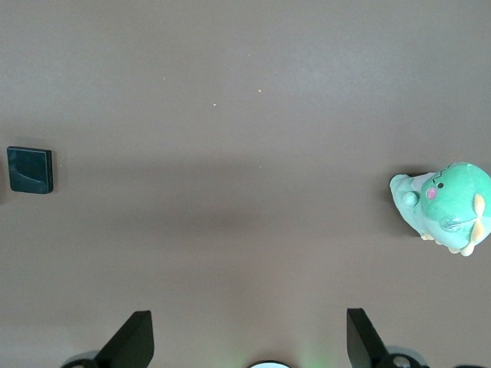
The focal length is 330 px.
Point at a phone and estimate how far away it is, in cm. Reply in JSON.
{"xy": [30, 170], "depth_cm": 60.6}
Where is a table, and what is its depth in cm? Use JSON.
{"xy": [251, 330], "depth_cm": 69.9}
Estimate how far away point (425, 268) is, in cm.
65.5
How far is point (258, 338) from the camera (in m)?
0.703
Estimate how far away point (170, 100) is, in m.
0.585
